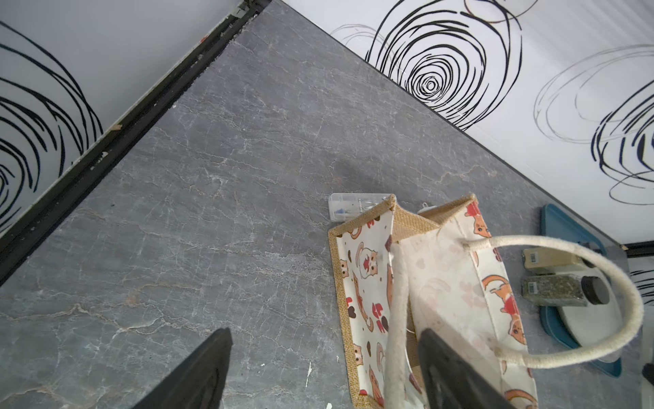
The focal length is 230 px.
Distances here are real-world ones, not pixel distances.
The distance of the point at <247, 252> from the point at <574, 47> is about 63.9 cm.
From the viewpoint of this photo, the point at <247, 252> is 30.7 cm away.
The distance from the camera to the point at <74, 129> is 29.2 cm.
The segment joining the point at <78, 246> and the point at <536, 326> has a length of 73.4 cm.
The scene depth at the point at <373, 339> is 26.6 cm.
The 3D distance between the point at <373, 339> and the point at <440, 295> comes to 12.2 cm.
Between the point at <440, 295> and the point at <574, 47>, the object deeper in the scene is the point at <574, 47>.
